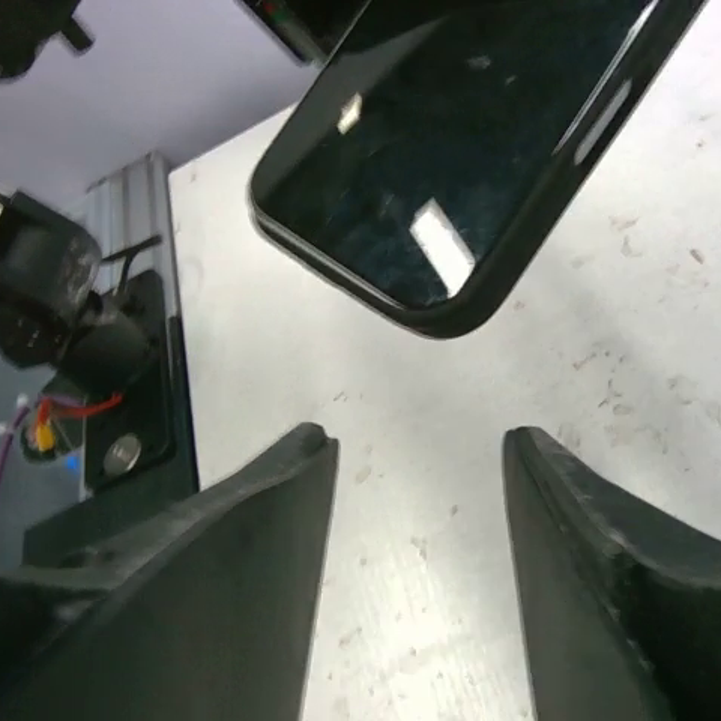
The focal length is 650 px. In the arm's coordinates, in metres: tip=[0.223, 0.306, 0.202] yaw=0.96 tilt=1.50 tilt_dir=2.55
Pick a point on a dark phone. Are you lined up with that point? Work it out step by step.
Dark phone: pixel (431, 156)
Where the gripper would land if lowered vertically: (568, 636)
Offset right in the image ≈ 0.020 m (measured parallel to the ground, though from here the point appears left of the landing spot)
Offset up in the image ≈ 0.038 m
Image right, in the arm's axes = (cos(yaw), sin(yaw)) = (cos(0.96), sin(0.96)) = (0.574, 0.819)
Image up, in the arm's axes = (-sin(yaw), cos(yaw)) = (-0.819, 0.574)
Move = offset right * image right + offset up * image up = 0.020 * (0.574, 0.819) + 0.038 * (-0.819, 0.574) = (-0.020, 0.038) m
Target = tip + move = (0.223, 0.306) + (-0.020, 0.038) = (0.203, 0.344) m
Distance to move = sqrt((-0.020)^2 + 0.038^2) = 0.043 m
Lined up (within 0.02 m)? 0.043 >= 0.02, so no
